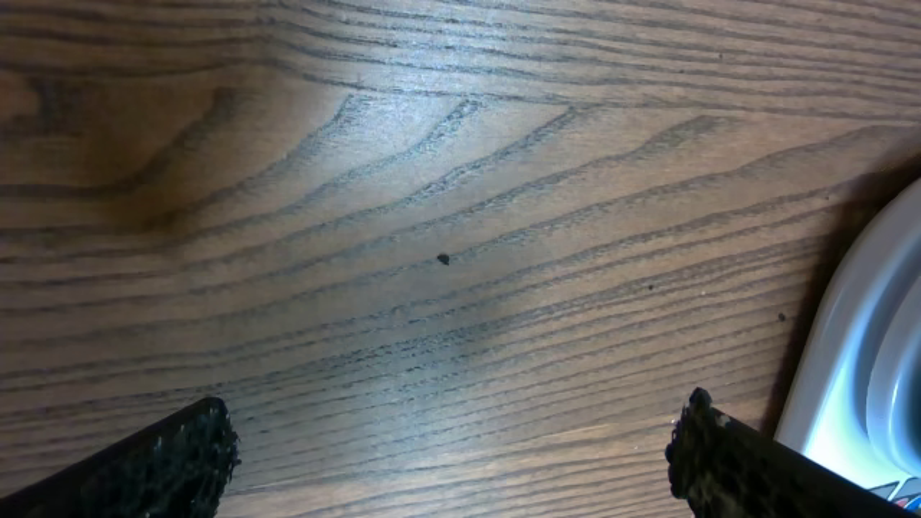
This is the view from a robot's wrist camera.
> Please find the distance between the scale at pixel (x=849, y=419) and the gripper's fingertips.
[1] 7 cm
[2] 20 cm
[3] 12 cm
2
